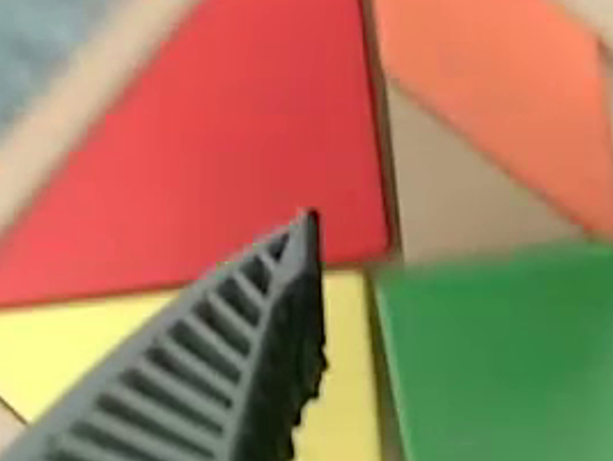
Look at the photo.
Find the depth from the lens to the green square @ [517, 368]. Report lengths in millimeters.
151mm
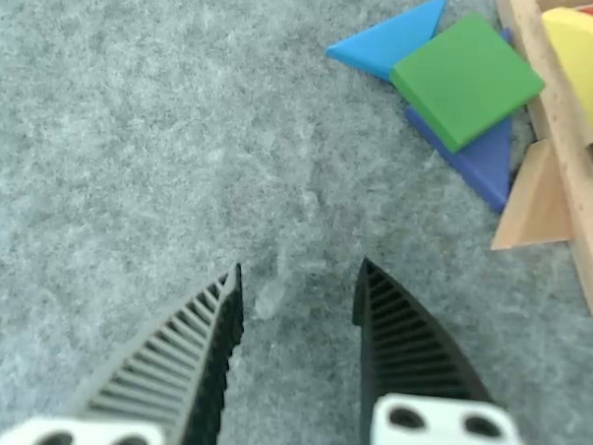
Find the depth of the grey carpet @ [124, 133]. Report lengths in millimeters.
161mm
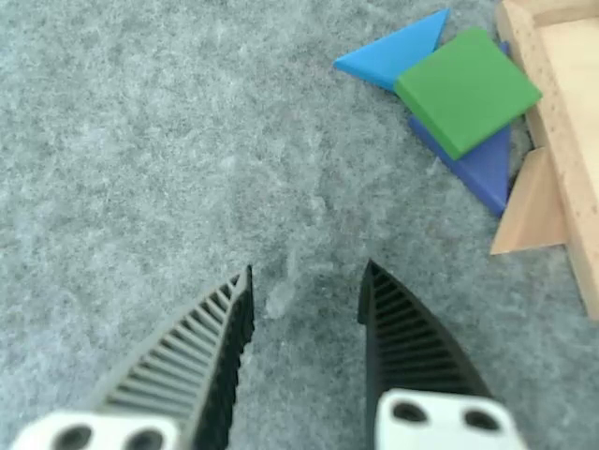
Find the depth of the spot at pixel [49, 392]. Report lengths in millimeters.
143mm
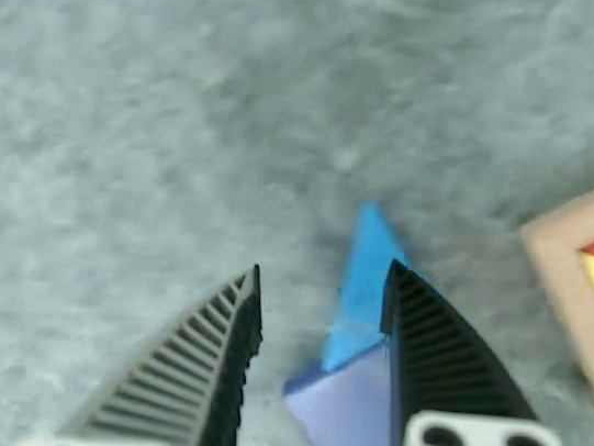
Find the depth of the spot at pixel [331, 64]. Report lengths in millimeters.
132mm
